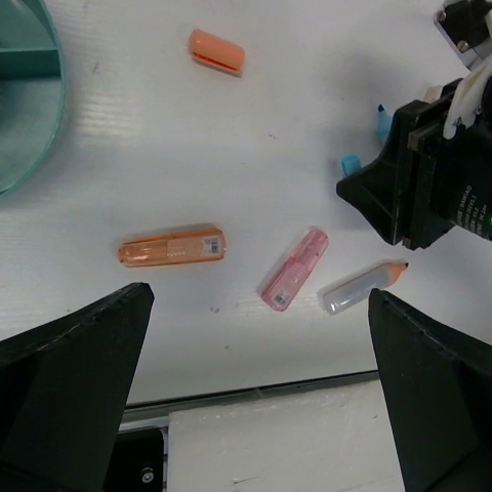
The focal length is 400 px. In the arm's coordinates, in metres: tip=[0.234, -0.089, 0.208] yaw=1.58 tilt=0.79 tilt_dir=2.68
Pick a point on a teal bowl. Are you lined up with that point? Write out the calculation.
Teal bowl: at (5, 87)
Spot straight below the gripper: (167, 225)
Offset right in the image ≈ -0.099 m
Offset up in the image ≈ 0.095 m
Image right, in the arm's axes = (cos(yaw), sin(yaw)) = (cos(1.58), sin(1.58)) = (-0.009, 1.000)
Image up, in the arm's axes = (-sin(yaw), cos(yaw)) = (-1.000, -0.009)
Move = offset right * image right + offset up * image up = -0.099 * (-0.009, 1.000) + 0.095 * (-1.000, -0.009) = (-0.094, -0.100) m
Target = tip + move = (0.234, -0.089) + (-0.094, -0.100) = (0.140, -0.189) m
Length of the move = sqrt((-0.094)^2 + (-0.100)^2) = 0.137 m
Lined up (within 0.02 m)? 0.137 >= 0.02, so no
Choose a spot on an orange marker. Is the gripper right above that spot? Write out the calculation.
Orange marker: at (213, 51)
Spot straight below the gripper: (167, 225)
Offset right in the image ≈ 0.035 m
Offset up in the image ≈ 0.131 m
Image right, in the arm's axes = (cos(yaw), sin(yaw)) = (cos(1.58), sin(1.58)) = (-0.009, 1.000)
Image up, in the arm's axes = (-sin(yaw), cos(yaw)) = (-1.000, -0.009)
Move = offset right * image right + offset up * image up = 0.035 * (-0.009, 1.000) + 0.131 * (-1.000, -0.009) = (-0.131, 0.034) m
Target = tip + move = (0.234, -0.089) + (-0.131, 0.034) = (0.103, -0.055) m
Length of the move = sqrt((-0.131)^2 + 0.034^2) = 0.135 m
Lined up (within 0.02 m)? 0.135 >= 0.02, so no
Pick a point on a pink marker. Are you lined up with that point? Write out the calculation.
Pink marker: at (288, 281)
Spot straight below the gripper: (167, 225)
Offset right in the image ≈ 0.105 m
Offset up in the image ≈ -0.056 m
Image right, in the arm's axes = (cos(yaw), sin(yaw)) = (cos(1.58), sin(1.58)) = (-0.009, 1.000)
Image up, in the arm's axes = (-sin(yaw), cos(yaw)) = (-1.000, -0.009)
Move = offset right * image right + offset up * image up = 0.105 * (-0.009, 1.000) + (-0.056) * (-1.000, -0.009) = (0.055, 0.106) m
Target = tip + move = (0.234, -0.089) + (0.055, 0.106) = (0.289, 0.017) m
Length of the move = sqrt(0.055^2 + 0.106^2) = 0.119 m
Lined up (within 0.02 m)? 0.119 >= 0.02, so no
